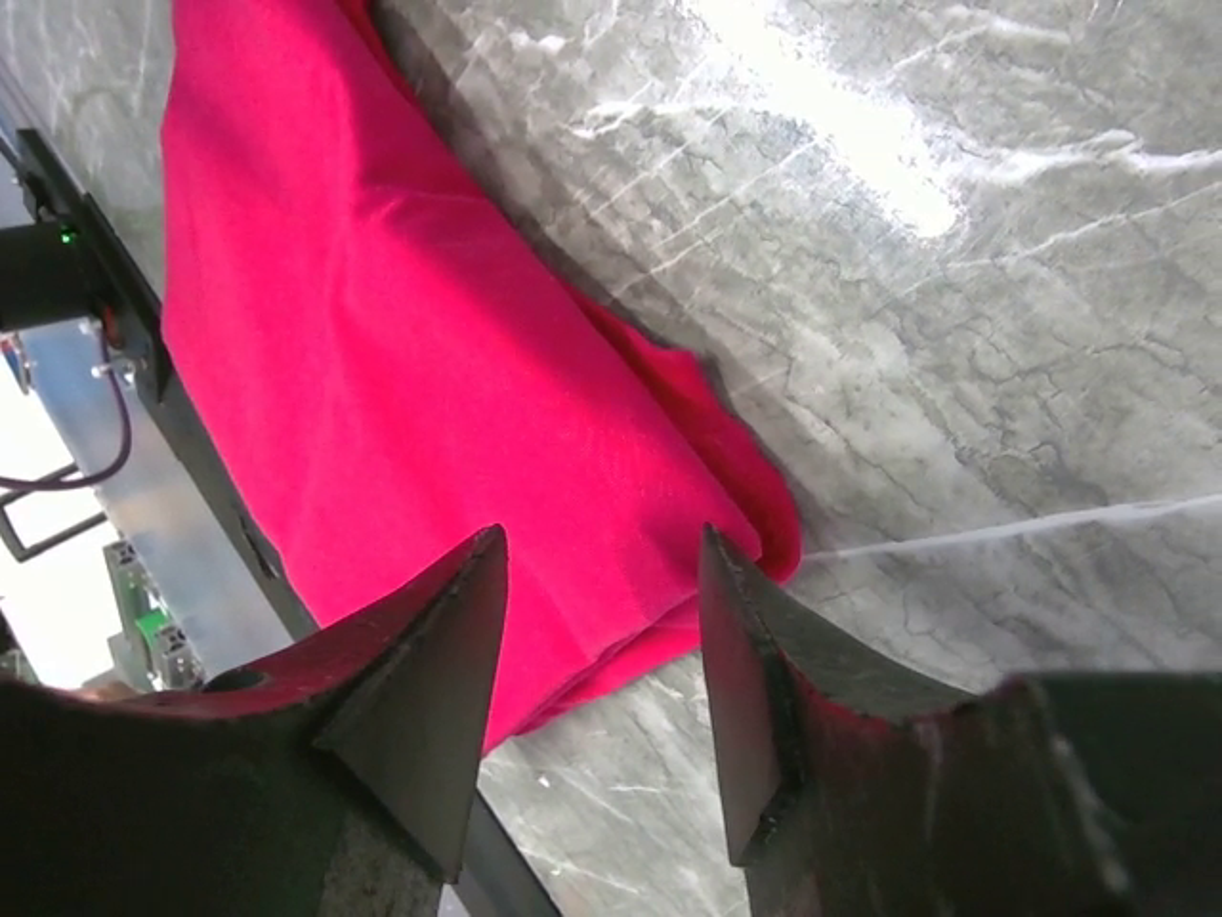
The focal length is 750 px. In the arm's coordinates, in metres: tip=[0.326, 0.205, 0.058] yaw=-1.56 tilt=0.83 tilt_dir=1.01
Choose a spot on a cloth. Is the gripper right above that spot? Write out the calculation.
Cloth: pixel (421, 381)
Where the gripper would land: (652, 516)
Offset right in the image ≈ -0.074 m
Offset up in the image ≈ 0.013 m
Image right, in the arm's axes = (cos(yaw), sin(yaw)) = (cos(-1.56), sin(-1.56)) = (0.011, -1.000)
Image up, in the arm's axes = (-sin(yaw), cos(yaw)) = (1.000, 0.011)
Move = offset right × image right + offset up × image up = -0.074 × (0.011, -1.000) + 0.013 × (1.000, 0.011) = (0.012, 0.074) m
Target = tip + move = (0.326, 0.205) + (0.012, 0.074) = (0.338, 0.279) m
Distance to move = √(0.012² + 0.074²) = 0.075 m
Lined up (within 0.02 m)? 0.075 ≥ 0.02, so no
